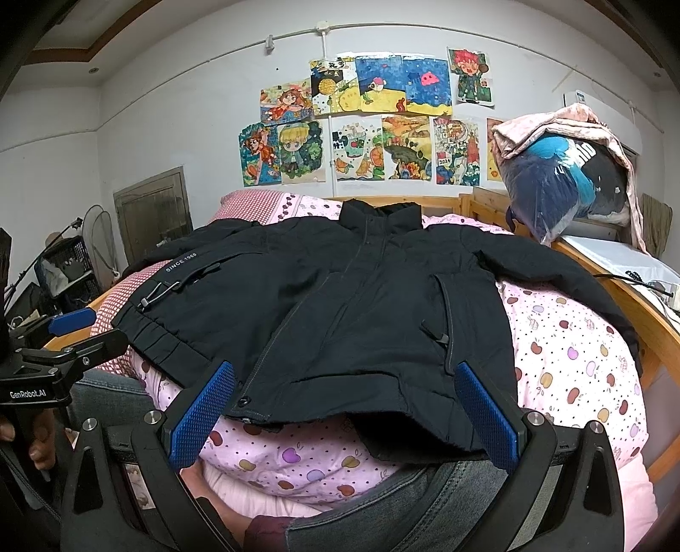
the point at (x=342, y=244) depth from viewpoint (cm) ... 58.5
shallower of the point at (x=345, y=97) and the point at (x=319, y=377) ... point at (x=319, y=377)
the point at (x=445, y=86) depth (cm) ... 97.9
viewer distance to the point at (x=356, y=169) (cm) ... 125.9
the point at (x=264, y=139) distance to camera (cm) ... 122.9
distance from the point at (x=342, y=244) to the point at (x=445, y=86) (cm) ... 114.7
distance between the point at (x=319, y=377) and the point at (x=356, y=169) (cm) ... 126.9
